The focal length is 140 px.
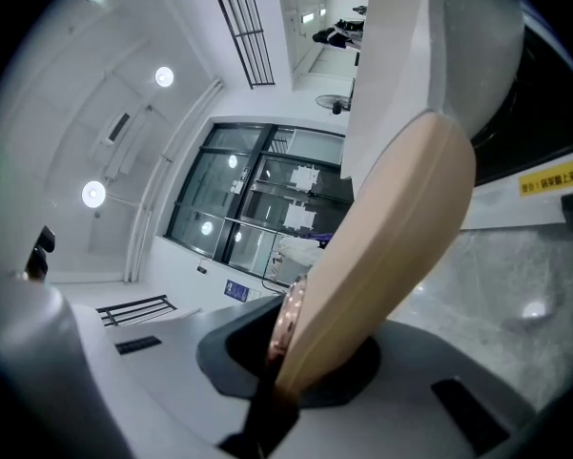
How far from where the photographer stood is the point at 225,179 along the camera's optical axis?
3274 millimetres

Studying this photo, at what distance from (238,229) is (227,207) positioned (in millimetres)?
616

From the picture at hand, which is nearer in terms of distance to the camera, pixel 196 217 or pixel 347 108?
pixel 347 108

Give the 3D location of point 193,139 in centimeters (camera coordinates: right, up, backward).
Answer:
(-256.2, 243.2, -320.4)

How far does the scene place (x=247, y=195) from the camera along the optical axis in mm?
3039

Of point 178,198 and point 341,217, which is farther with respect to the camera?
point 178,198

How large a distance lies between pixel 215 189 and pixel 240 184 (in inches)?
30.54

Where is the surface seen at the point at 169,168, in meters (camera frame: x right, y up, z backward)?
(-3.064, 1.581, -3.038)

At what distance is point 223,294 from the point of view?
245.3 cm

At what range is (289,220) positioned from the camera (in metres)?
2.82

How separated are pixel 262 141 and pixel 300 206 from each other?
1.90m

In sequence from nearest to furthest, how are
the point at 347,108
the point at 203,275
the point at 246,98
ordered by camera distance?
the point at 347,108
the point at 203,275
the point at 246,98

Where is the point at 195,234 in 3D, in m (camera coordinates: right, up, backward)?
(-2.181, -0.114, -3.180)

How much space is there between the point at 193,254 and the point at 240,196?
1585 millimetres

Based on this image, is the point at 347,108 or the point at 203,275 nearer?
the point at 347,108

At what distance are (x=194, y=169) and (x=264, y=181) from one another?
7.452ft

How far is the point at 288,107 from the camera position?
288.3cm

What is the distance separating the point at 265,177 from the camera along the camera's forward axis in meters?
3.04

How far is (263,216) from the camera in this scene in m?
2.92

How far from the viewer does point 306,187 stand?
2.86 metres

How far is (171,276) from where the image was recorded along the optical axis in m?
2.69

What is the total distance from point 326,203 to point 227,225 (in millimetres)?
2081

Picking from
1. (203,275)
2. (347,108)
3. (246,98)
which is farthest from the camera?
(246,98)
